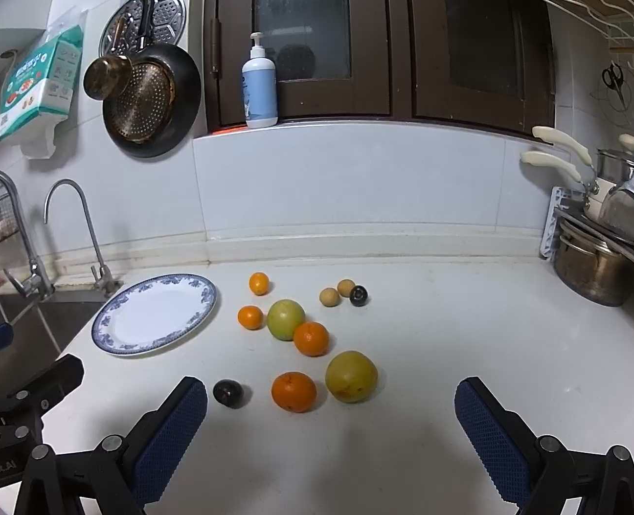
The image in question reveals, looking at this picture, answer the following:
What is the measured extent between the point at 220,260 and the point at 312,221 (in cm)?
19.6

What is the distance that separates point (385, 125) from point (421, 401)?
427 mm

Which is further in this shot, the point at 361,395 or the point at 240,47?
the point at 240,47

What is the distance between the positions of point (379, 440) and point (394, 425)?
0.022m

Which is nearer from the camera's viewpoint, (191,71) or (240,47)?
(191,71)

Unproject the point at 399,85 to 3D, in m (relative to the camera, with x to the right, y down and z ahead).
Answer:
(0.153, -0.335, 0.498)

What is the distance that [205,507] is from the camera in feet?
0.536

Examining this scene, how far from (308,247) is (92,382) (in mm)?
426

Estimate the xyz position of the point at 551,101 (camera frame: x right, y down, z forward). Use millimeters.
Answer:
(519, -376, 461)

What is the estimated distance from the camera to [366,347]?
1.102ft

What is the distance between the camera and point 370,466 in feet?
0.654

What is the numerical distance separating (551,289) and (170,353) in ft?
2.020

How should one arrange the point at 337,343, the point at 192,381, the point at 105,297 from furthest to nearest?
the point at 105,297, the point at 337,343, the point at 192,381

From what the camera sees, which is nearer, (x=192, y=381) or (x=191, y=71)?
(x=192, y=381)

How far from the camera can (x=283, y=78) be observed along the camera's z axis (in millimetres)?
509

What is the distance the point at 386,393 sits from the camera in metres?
0.271

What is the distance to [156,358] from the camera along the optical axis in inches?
12.92

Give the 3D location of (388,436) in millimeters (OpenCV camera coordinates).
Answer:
(62, 155, 225)

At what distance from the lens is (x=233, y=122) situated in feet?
1.776

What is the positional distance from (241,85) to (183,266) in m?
0.381

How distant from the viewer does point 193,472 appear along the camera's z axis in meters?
0.194

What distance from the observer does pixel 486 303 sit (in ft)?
1.309

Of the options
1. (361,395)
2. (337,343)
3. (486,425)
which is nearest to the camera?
(486,425)
